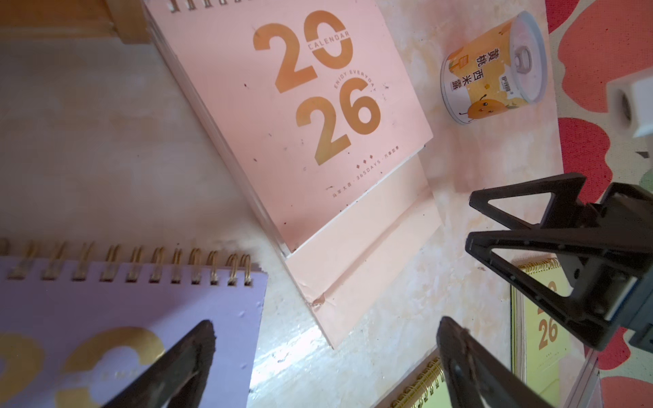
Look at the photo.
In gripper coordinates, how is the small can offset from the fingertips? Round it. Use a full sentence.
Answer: The three-part move needed to put the fingertips on the small can is 15 cm right, 9 cm up and 16 cm forward.
